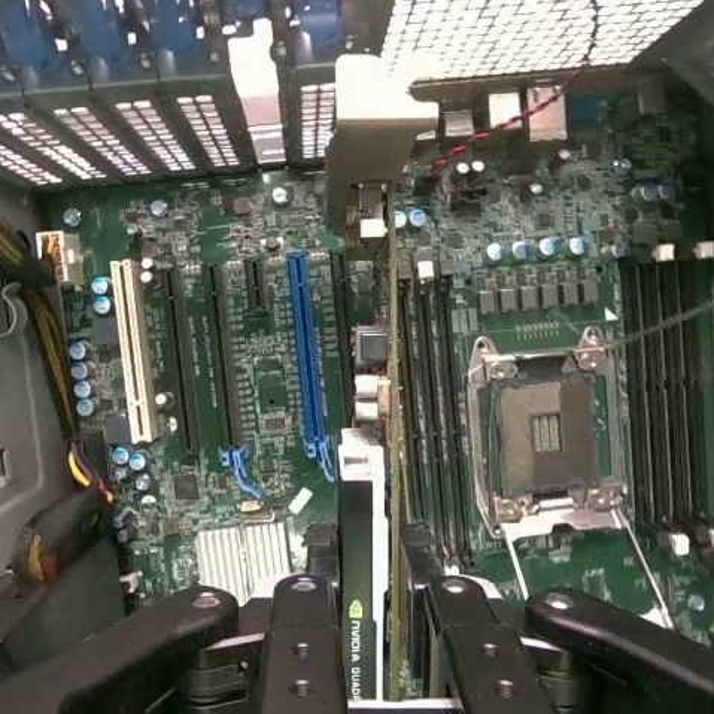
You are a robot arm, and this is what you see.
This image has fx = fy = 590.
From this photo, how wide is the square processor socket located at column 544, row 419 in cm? 5.2cm, roughly.
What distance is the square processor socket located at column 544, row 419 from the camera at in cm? Close to 29.5cm.
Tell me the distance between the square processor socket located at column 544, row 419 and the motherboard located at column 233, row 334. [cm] It's about 16.1cm.
